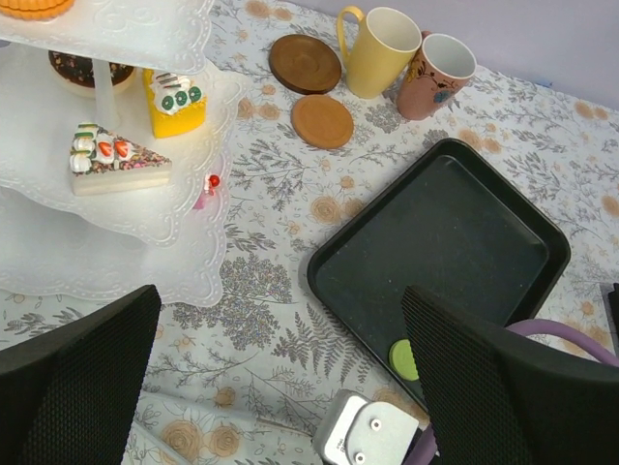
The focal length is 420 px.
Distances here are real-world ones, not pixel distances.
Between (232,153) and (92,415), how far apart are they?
455 mm

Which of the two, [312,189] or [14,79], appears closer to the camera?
[14,79]

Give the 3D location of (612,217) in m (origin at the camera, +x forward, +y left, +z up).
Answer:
(0.681, -0.483, 0.024)

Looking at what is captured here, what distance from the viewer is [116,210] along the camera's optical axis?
0.30 metres

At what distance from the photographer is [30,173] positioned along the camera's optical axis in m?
0.28

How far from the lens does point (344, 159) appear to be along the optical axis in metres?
0.57

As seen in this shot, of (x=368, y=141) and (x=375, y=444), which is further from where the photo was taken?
(x=368, y=141)

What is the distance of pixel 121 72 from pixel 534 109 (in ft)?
2.25

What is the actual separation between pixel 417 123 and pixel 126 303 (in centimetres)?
59.5

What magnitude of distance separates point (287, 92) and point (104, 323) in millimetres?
538

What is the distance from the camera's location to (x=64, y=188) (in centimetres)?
28.7

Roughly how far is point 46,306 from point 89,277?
4.7cm

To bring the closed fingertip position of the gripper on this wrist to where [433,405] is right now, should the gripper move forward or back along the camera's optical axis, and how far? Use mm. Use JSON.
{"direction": "back", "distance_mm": 29}

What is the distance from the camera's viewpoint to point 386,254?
1.725ft

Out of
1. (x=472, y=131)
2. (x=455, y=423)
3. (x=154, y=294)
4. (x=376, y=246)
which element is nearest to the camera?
(x=455, y=423)

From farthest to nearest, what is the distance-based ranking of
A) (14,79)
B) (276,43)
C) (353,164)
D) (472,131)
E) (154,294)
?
(472,131), (276,43), (353,164), (14,79), (154,294)

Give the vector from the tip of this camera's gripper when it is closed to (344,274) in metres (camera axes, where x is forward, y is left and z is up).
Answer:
(0.347, -0.051, -0.030)

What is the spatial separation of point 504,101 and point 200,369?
65.3cm

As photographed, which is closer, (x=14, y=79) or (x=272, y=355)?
(x=14, y=79)

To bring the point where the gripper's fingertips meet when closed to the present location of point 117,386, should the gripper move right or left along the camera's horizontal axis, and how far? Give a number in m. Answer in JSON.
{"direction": "left", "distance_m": 0.041}

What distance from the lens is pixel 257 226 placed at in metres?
0.49

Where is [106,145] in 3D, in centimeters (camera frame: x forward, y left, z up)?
(29.2, 14.6, 6.2)

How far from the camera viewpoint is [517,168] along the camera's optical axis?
2.181 ft

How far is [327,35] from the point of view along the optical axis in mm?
667

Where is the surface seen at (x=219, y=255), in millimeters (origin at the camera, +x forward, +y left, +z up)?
(442, 97, -24)

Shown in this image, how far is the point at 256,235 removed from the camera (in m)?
0.48

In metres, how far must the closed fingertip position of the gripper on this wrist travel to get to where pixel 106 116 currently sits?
0.25
